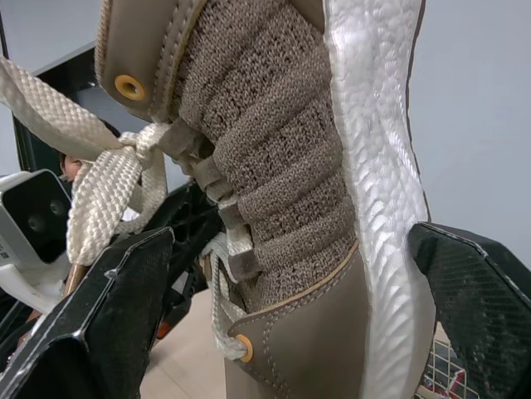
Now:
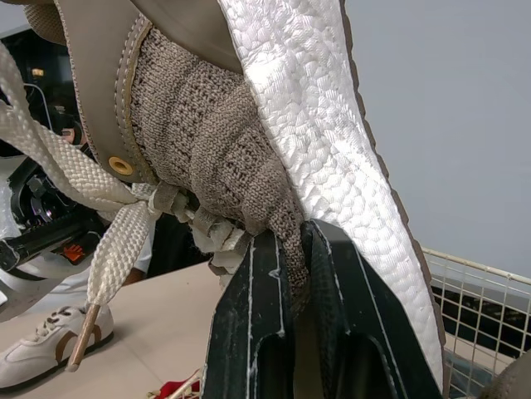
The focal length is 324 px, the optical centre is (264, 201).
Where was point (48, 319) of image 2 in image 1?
hidden
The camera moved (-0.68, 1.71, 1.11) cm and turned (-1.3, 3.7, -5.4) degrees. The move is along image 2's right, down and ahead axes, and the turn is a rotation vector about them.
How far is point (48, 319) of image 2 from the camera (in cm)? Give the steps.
In image 1: hidden, so can't triangulate
Depth ≈ 43.7 cm
